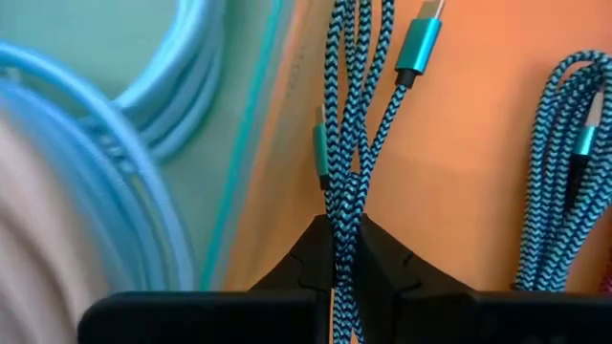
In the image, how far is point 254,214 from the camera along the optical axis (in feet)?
0.41

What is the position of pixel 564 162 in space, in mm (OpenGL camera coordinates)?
(96, 4, -113)

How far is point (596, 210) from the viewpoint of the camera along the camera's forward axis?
110 millimetres

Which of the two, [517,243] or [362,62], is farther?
[517,243]

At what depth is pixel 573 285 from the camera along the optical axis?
12.3cm

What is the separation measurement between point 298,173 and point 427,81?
61 mm

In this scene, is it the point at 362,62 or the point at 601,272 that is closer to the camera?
the point at 362,62

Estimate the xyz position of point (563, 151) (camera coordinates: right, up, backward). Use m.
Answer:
(0.096, 0.008, -0.114)

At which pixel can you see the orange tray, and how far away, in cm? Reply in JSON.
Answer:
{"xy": [469, 162], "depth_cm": 12.0}

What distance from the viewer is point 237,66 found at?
118 mm

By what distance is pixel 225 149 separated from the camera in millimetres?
122

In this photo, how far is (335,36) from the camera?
0.326 ft

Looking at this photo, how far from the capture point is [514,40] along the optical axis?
0.376 ft

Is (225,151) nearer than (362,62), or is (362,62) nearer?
(362,62)

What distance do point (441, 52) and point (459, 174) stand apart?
0.05m

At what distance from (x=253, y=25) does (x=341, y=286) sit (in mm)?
98

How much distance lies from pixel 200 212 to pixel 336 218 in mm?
60

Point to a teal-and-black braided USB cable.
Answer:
(346, 115)

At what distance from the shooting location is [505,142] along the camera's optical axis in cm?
11.9
